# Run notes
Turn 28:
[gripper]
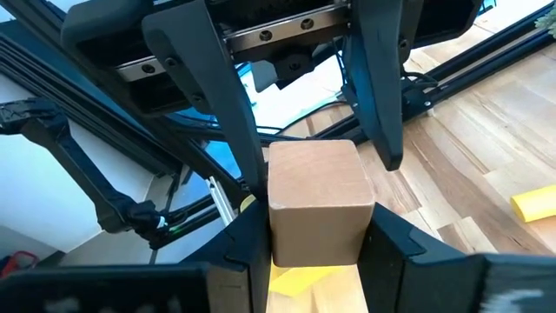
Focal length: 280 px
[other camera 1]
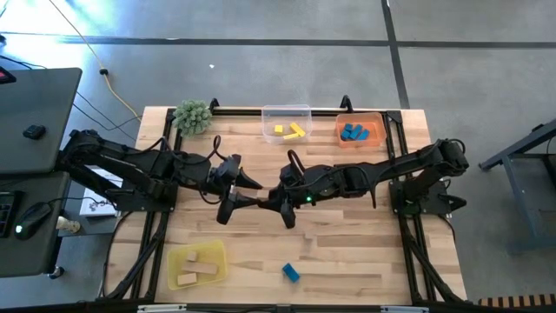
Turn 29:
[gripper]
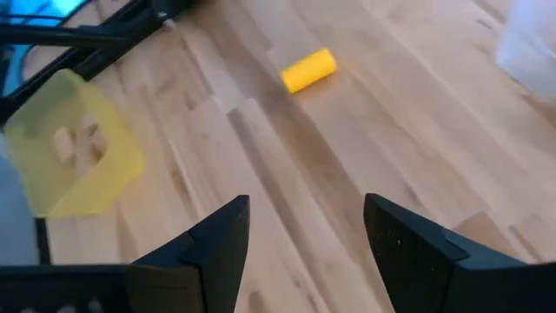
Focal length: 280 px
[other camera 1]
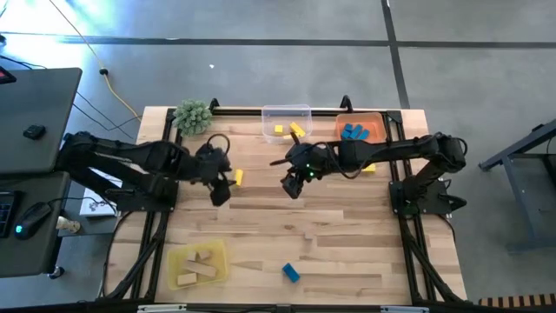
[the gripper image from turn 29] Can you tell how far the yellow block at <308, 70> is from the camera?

13.0in.

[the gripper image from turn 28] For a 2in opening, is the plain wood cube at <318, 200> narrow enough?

Yes.

